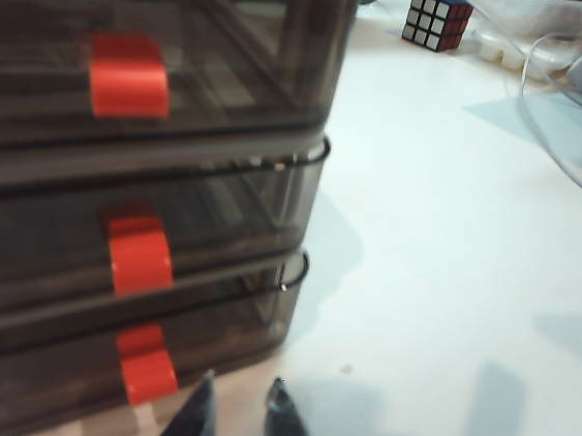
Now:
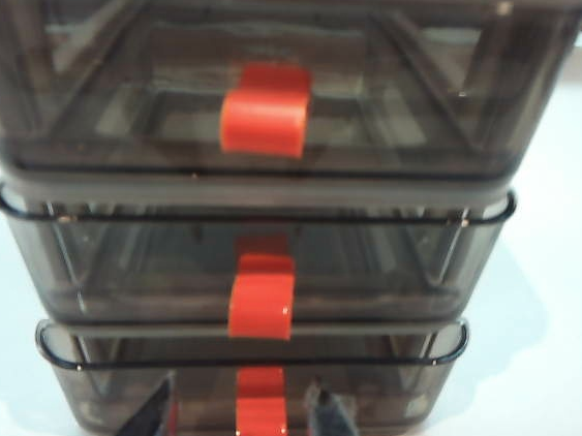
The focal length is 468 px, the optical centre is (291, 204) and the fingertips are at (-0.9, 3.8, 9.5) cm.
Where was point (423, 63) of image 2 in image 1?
[242, 35]
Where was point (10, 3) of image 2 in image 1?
out of view
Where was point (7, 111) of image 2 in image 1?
out of view
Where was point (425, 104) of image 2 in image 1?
[250, 70]
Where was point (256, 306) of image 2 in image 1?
[138, 264]
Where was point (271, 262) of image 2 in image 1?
[140, 224]
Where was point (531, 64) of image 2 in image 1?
[328, 32]
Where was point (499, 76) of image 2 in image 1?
[305, 43]
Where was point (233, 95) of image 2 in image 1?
[95, 64]
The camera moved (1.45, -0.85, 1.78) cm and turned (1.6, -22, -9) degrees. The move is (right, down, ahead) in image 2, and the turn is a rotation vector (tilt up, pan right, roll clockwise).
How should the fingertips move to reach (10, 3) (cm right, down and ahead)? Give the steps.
In image 1: out of view, so can't triangulate
Estimated depth ≈ 8.5 cm
Right of the camera = (x − centre x) × depth ÷ focal length = (10 − 291) × 8.5 ÷ 468 = -5.1 cm
Down from the camera = (y − centre y) × depth ÷ focal length = (3 − 204) × 8.5 ÷ 468 = -3.7 cm
From the fingertips = (right, down, depth) − fingertips = (-5.1, -3.7, 8.5) − (-0.9, 3.8, 9.5) = (-4.2, -7.5, -1.0) cm
Would the fingertips close on that exact spot? no
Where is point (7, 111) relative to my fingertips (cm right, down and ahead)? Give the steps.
In image 1: out of view, so can't triangulate
Estimated depth ≈ 9.8 cm
Right of the camera = (x − centre x) × depth ÷ focal length = (7 − 291) × 9.8 ÷ 468 = -5.9 cm
Down from the camera = (y − centre y) × depth ÷ focal length = (111 − 204) × 9.8 ÷ 468 = -1.9 cm
From the fingertips = (right, down, depth) − fingertips = (-5.9, -1.9, 9.8) − (-0.9, 3.8, 9.5) = (-5.0, -5.7, 0.3) cm
Would the fingertips close on that exact spot? no
